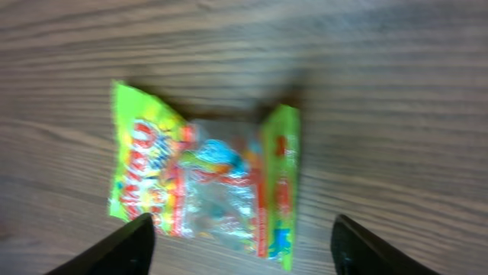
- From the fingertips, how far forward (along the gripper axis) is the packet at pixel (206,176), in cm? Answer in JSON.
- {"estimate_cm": 8.0}
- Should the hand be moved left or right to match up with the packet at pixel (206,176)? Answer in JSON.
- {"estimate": "left"}
